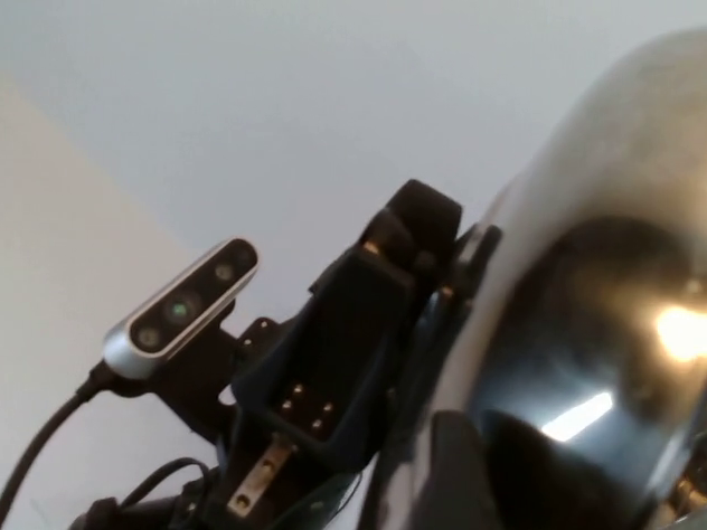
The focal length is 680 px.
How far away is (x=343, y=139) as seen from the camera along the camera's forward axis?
850 mm

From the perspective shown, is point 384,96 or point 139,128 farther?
point 139,128

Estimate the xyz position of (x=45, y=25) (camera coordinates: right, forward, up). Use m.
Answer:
(-0.436, 0.975, 0.340)

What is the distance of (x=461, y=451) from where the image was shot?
0.324 feet

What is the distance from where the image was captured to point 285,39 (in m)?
0.825

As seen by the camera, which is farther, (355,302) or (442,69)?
(442,69)

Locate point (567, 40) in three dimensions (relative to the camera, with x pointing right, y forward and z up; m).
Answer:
(0.212, 0.683, 0.222)

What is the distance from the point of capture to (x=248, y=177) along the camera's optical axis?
0.943 meters

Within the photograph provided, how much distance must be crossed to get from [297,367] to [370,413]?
0.028 meters

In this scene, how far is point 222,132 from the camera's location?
92.7 centimetres

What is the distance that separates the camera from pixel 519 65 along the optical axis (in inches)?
28.08

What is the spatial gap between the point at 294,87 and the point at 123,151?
0.324 m

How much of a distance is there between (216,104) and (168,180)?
162 mm

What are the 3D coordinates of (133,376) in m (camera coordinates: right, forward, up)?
(-0.081, 0.250, -0.041)

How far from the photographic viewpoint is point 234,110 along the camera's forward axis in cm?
90.2

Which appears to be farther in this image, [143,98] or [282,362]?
[143,98]

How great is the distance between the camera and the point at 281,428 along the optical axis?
21.8 centimetres

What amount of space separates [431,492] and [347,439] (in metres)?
0.132

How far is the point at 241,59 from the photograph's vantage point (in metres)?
0.863

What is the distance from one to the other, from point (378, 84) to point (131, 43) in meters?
0.361

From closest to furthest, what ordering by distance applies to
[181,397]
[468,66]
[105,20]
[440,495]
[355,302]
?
[440,495] → [355,302] → [181,397] → [468,66] → [105,20]

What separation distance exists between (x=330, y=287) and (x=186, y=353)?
0.076 meters

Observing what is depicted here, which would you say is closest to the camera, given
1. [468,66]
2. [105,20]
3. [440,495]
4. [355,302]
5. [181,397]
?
[440,495]
